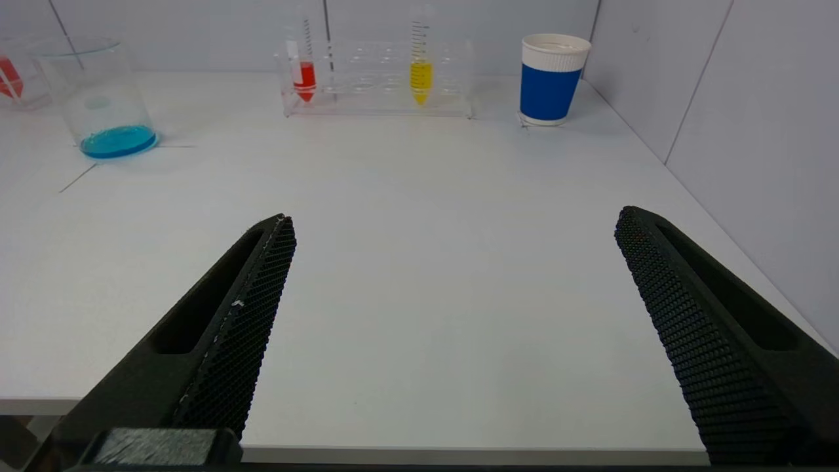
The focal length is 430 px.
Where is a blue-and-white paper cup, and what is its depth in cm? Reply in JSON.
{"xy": [554, 53], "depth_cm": 46.2}
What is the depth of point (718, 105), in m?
0.374
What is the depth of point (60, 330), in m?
0.271
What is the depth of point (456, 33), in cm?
64.1
